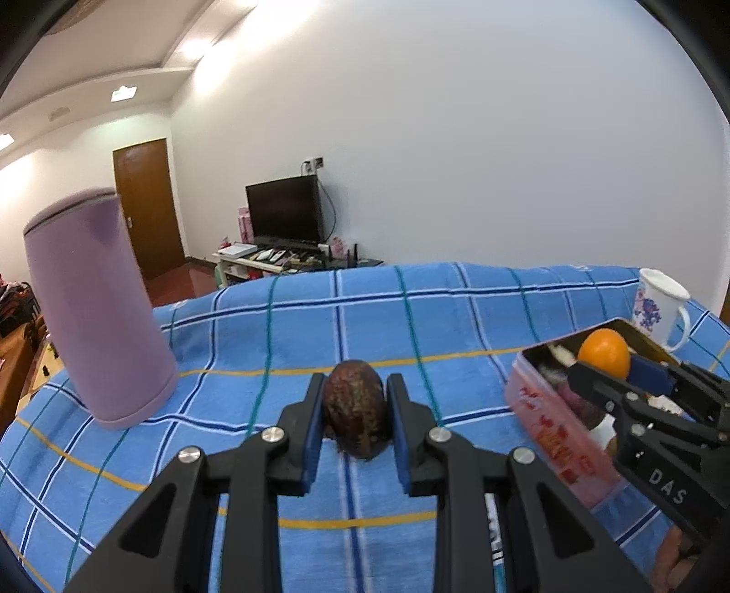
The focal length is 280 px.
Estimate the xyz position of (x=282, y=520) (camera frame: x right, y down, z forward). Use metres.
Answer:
(-0.048, 0.134, 0.138)

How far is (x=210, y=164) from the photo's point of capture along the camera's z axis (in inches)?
95.99

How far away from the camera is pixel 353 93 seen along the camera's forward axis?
4.110 feet

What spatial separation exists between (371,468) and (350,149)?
5.445 feet

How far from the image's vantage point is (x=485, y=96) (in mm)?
886

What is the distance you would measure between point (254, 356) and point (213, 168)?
302.4 cm

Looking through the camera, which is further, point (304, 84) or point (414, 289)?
point (304, 84)

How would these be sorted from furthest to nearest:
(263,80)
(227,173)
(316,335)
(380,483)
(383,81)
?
(227,173) → (263,80) → (383,81) → (316,335) → (380,483)

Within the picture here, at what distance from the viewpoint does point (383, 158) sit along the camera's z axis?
135.6 cm

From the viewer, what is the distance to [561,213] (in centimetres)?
92.2

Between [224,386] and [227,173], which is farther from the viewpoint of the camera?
[227,173]

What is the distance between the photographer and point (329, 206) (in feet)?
5.629

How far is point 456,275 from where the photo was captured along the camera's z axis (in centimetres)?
33.0

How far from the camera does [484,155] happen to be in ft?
3.407

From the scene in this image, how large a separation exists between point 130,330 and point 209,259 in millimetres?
3592

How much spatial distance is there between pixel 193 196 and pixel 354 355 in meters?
3.740

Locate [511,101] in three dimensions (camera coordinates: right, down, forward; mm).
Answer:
(681, -929, 827)
